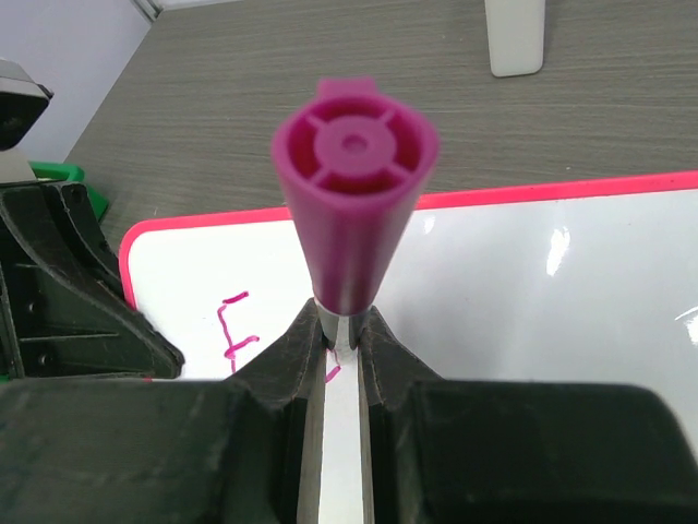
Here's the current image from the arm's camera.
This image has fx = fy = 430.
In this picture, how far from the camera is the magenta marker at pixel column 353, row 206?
4.8 cm

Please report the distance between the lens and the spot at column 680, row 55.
34.7 cm

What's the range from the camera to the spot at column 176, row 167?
52.6 cm

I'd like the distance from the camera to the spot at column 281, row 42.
55.4 cm

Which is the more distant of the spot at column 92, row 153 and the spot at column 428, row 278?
the spot at column 92, row 153

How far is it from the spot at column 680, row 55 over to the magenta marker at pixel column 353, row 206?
43.4 cm

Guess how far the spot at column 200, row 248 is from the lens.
20.3 cm

